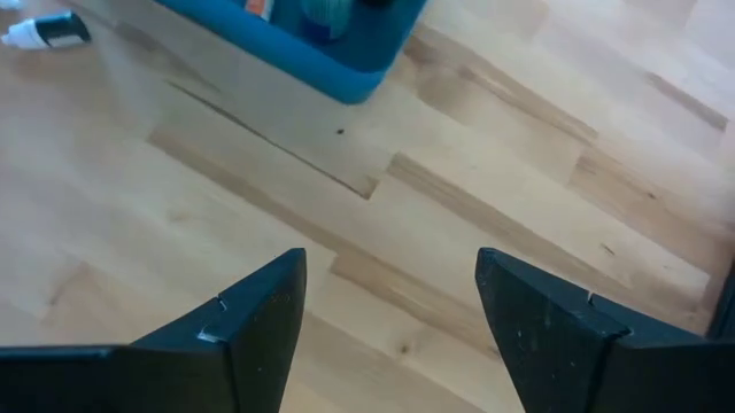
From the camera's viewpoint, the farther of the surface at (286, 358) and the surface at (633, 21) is the surface at (633, 21).
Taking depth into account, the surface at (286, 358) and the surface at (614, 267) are 28.9 cm apart.
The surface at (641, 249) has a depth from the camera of 28.9 cm.
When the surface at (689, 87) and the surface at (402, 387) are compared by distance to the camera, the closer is the surface at (402, 387).
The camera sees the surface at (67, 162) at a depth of 24.8 cm.
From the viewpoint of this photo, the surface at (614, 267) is 28.4 cm away.
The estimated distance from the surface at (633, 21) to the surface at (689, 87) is 7.4 cm.
